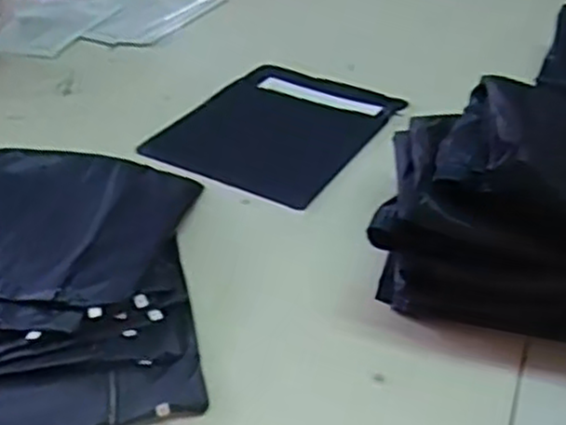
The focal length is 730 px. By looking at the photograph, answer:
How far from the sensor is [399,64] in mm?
1287

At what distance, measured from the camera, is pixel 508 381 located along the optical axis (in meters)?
0.688

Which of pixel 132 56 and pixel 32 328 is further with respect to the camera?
pixel 132 56

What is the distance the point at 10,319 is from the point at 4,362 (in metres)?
0.051

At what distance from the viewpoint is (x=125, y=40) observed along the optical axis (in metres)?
1.341

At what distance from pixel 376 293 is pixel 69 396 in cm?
32.6

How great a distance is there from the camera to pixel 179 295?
0.765 metres

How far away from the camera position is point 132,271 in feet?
2.550

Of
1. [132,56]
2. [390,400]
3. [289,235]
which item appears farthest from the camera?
[132,56]

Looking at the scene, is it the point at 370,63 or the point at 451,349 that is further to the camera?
the point at 370,63

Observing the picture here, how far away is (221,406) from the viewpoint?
0.660 meters

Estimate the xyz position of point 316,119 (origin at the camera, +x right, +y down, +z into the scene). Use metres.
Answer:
(0.049, -0.139, 1.094)

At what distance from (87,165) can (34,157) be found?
79 millimetres

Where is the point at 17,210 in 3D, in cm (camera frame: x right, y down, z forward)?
(-31.9, -0.3, 86.8)

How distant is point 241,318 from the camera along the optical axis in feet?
2.433

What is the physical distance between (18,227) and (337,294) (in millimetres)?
380

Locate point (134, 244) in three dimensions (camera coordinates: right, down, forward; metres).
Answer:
(-0.166, 0.036, 0.810)

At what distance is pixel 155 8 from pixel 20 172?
2.140 feet

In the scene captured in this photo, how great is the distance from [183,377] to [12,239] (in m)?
0.292

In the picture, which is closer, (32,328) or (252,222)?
(32,328)

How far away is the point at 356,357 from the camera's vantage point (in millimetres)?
706

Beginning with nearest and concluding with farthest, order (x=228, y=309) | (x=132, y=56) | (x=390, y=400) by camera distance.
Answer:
(x=390, y=400) < (x=228, y=309) < (x=132, y=56)

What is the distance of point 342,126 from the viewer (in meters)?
1.072
